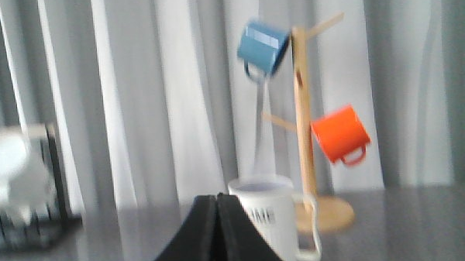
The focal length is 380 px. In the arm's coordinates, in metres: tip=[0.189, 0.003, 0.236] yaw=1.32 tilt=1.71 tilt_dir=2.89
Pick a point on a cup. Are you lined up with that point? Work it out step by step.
Cup: at (273, 214)
Going straight down, the gripper lands: below the image
Gap right in the image ≈ 0.048 m
Gap up in the image ≈ 0.312 m
Image right, in the arm's axes = (cos(yaw), sin(yaw)) = (cos(1.32), sin(1.32)) = (0.248, 0.969)
Image up, in the arm's axes = (-sin(yaw), cos(yaw)) = (-0.969, 0.248)
Move = gap right × image right + gap up × image up = 0.048 × (0.248, 0.969) + 0.312 × (-0.969, 0.248) = (-0.290, 0.124) m
Goal = tip + move = (0.189, 0.003) + (-0.290, 0.124) = (-0.101, 0.127) m
Length of the move = √((-0.290)² + 0.124²) = 0.315 m
Lined up (within 0.02 m)? 0.315 ≥ 0.02, so no
